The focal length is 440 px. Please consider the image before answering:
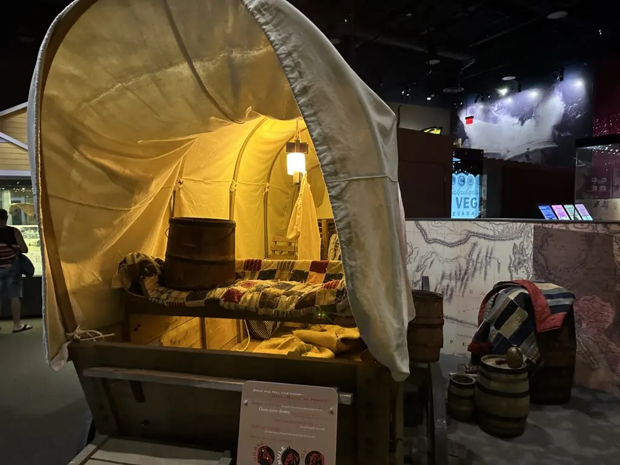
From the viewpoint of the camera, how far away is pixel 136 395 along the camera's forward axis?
174 cm

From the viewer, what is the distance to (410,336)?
244cm

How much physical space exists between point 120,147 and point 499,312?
2971 millimetres

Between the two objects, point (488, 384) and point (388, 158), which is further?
point (488, 384)

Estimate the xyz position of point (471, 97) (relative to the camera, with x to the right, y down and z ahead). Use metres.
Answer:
(4.09, -3.43, 11.10)

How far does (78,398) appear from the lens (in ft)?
11.9

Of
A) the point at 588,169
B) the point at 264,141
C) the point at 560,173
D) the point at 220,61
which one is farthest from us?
the point at 560,173

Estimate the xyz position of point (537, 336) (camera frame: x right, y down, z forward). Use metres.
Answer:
(1.76, 0.80, 3.37)

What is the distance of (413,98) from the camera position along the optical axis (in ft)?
35.9

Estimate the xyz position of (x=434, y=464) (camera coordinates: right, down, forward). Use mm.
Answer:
(653, 1218, 2299)

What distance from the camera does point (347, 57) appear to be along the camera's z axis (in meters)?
7.49

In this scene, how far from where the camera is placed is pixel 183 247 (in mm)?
2326

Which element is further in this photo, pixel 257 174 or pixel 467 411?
pixel 257 174

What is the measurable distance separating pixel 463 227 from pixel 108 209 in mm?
3496

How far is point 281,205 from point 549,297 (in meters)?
2.65

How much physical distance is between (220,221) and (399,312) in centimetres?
127

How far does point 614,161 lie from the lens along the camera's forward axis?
7160mm

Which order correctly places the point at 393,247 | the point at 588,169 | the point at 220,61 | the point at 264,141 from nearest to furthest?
the point at 393,247, the point at 220,61, the point at 264,141, the point at 588,169

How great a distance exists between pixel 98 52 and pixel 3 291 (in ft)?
16.1

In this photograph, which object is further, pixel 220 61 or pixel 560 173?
pixel 560 173

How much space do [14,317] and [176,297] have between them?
4551 millimetres

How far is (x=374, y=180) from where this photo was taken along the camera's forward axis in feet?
4.82

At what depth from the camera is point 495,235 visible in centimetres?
430
